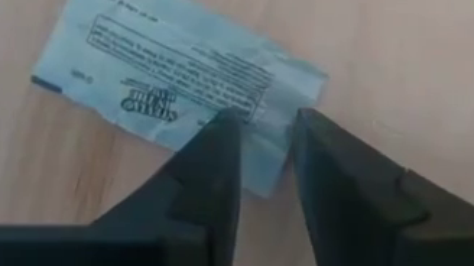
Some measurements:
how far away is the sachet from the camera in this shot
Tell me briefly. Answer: Depth: 3.1 in.
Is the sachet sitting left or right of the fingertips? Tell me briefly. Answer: Hmm, left.
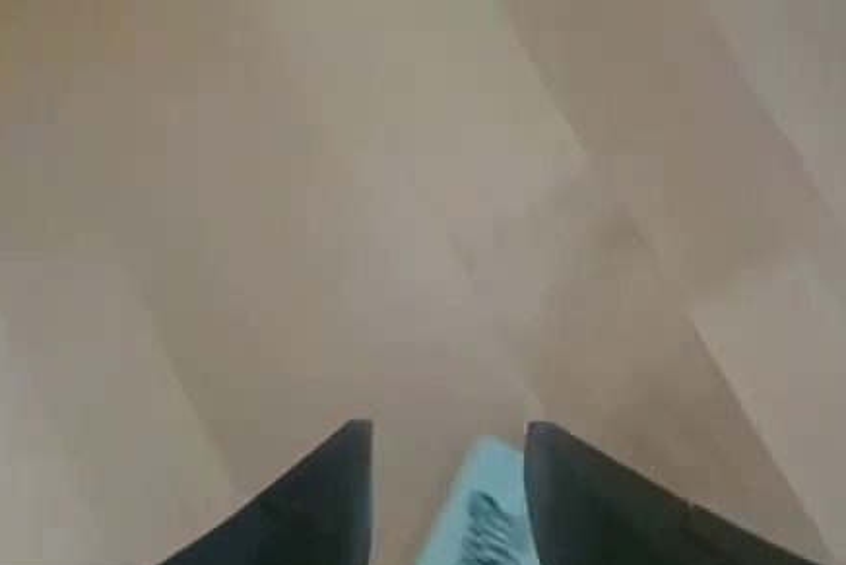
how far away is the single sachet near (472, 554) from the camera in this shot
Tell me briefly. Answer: Depth: 7.1 in.
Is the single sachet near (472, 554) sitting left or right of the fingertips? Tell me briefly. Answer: Hmm, right.
